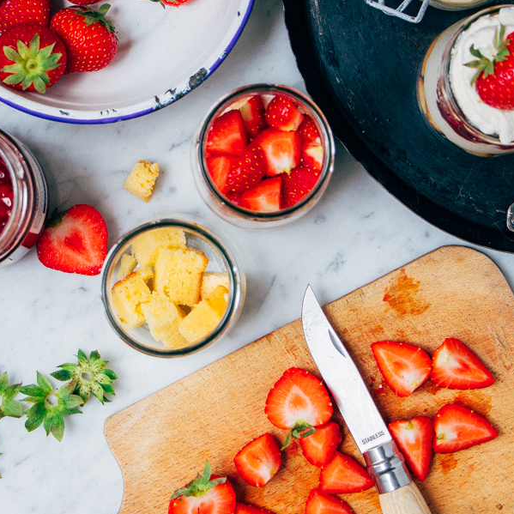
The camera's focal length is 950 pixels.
<question>Depth reading at the halved strawberry located at (203, 507) (cm)?</question>
<answer>46.3 cm</answer>
<question>Is the spot at (407, 438) out past 100 cm from the camera?</question>
<answer>no</answer>
<question>Would you say the chopped strawberry piece located at (415, 443) sits under 70 cm away from the camera?</question>
<answer>yes</answer>
<question>Find the depth of the small glass bowl of chopped strawberries located at (263, 155). (Unit: cm)</question>
<answer>44.9 cm</answer>
